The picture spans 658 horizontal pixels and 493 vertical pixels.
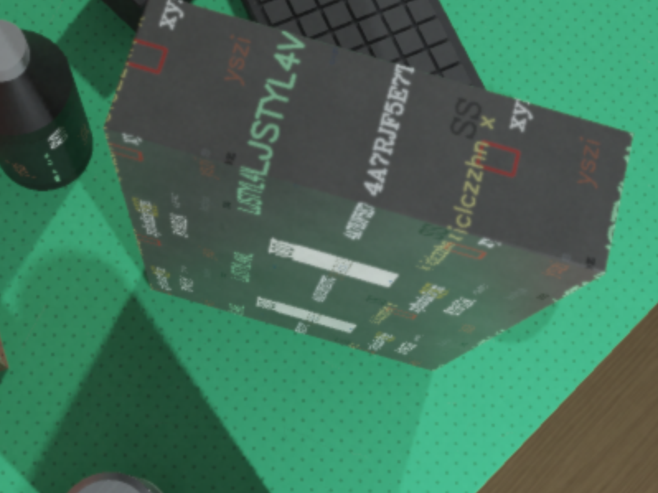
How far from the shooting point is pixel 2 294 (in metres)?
0.658

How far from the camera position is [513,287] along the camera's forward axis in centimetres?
43.4

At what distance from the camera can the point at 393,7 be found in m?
0.724

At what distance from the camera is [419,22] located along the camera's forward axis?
72.3 centimetres

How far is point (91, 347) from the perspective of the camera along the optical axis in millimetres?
656

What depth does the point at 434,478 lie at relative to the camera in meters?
0.661

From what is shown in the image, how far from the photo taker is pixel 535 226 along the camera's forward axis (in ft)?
1.259

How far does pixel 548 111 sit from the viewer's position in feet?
1.299

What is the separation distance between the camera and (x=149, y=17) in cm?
38.7
